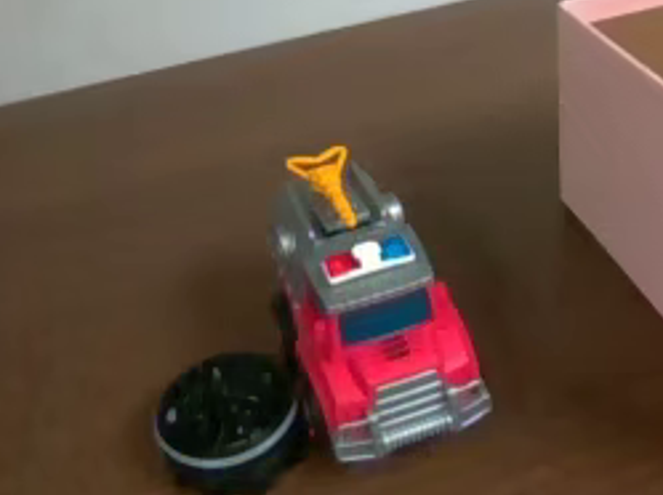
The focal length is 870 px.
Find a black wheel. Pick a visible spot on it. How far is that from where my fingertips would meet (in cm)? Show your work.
Where the fingertips would meet: at (302, 436), depth ≈ 9.5 cm
Black wheel: at (230, 416), depth ≈ 30.5 cm
Forward = object depth - fingertip depth = 30.5 - 9.5 = 21.0 cm
Right of the fingertips ≈ -2.8 cm
Down from the fingertips ≈ 6.7 cm
Total distance = √(forward² + right² + down²) = √(21.0² + (-2.8)² + 6.7²) = 22.2 cm
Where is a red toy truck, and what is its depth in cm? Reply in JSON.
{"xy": [371, 323], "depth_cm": 28.6}
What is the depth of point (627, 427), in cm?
29.8
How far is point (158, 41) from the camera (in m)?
0.624
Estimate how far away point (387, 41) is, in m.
0.607
